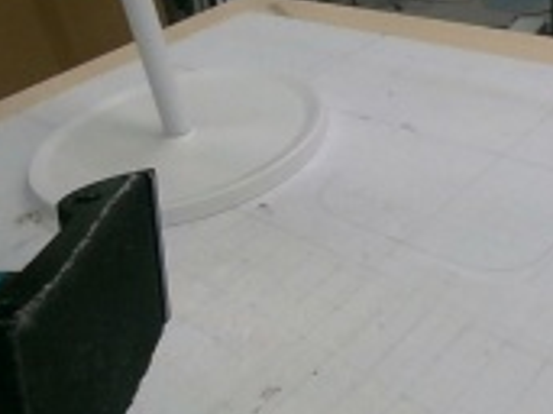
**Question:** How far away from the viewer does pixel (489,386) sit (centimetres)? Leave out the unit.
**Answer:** 27.7

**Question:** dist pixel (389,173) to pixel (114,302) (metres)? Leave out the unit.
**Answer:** 0.350

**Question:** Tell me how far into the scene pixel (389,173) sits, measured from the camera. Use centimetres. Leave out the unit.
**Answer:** 42.6

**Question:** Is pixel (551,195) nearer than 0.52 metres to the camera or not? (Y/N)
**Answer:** Y

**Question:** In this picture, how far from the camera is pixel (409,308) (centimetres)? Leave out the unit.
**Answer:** 32.4

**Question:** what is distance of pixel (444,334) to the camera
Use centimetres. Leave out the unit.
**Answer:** 30.5

